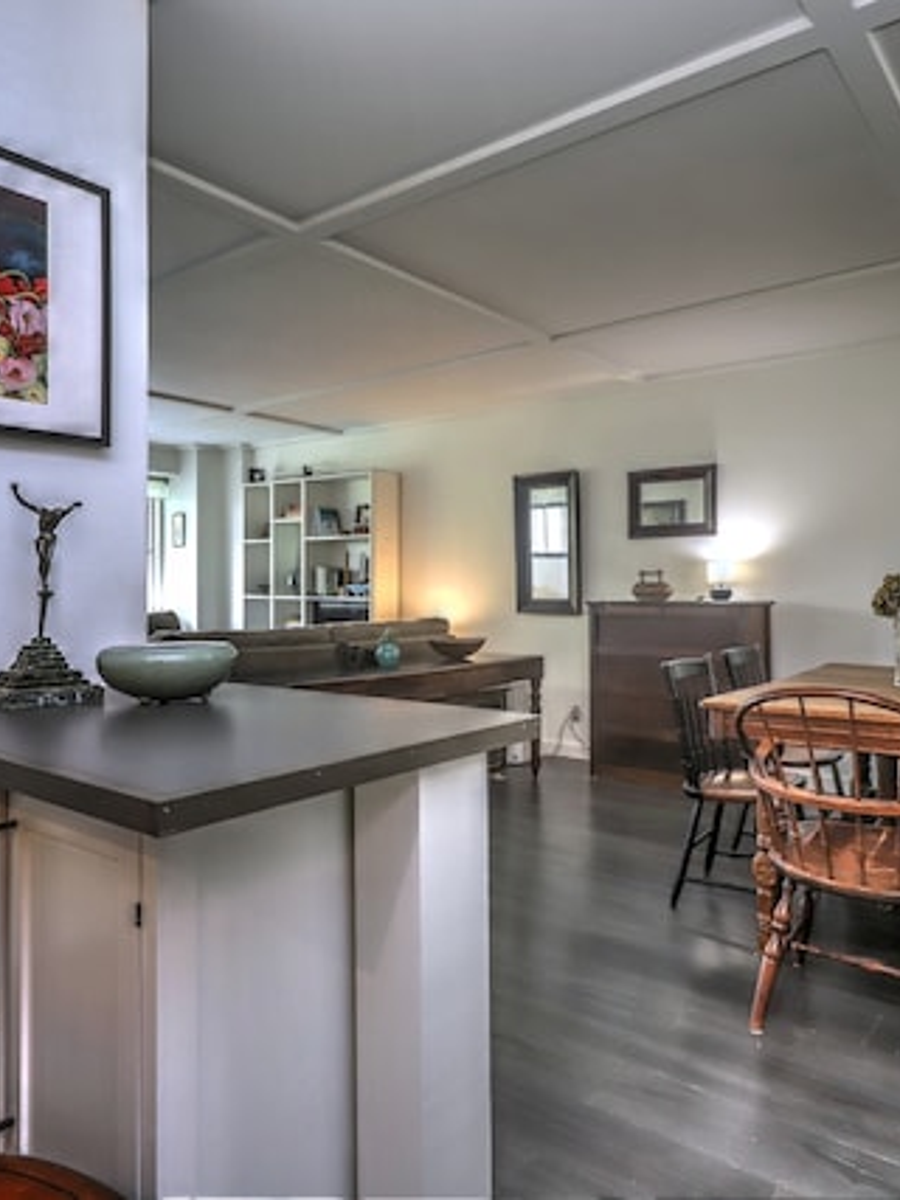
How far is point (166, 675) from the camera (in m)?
1.529
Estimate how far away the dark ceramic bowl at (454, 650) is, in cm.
494.1
